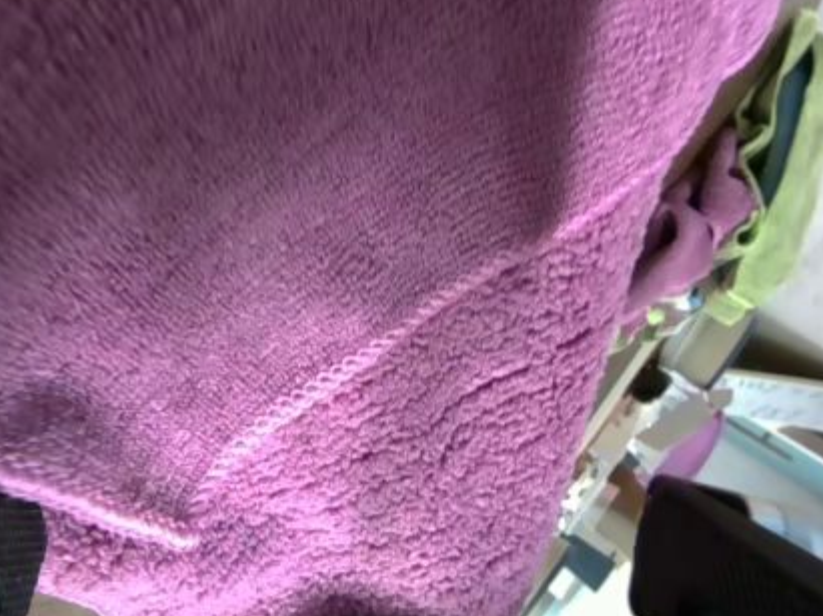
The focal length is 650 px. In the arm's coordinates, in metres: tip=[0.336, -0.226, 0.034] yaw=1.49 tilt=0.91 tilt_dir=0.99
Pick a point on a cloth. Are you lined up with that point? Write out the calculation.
Cloth: pixel (237, 313)
Going straight down, the gripper lands at: (190, 391)
Offset right in the image: about 0.011 m
Offset up in the image: about 0.010 m
Image right, in the arm's axes = (cos(yaw), sin(yaw)) = (cos(1.49), sin(1.49)) = (0.081, 0.997)
Image up, in the arm's axes = (-sin(yaw), cos(yaw)) = (-0.997, 0.081)
Move = offset right * image right + offset up * image up = 0.011 * (0.081, 0.997) + 0.010 * (-0.997, 0.081) = (-0.009, 0.012) m
Goal = tip + move = (0.336, -0.226) + (-0.009, 0.012) = (0.327, -0.214) m
Length of the move = sqrt((-0.009)^2 + 0.012^2) = 0.015 m
Lined up (within 0.02 m)? 0.015 < 0.02, so yes
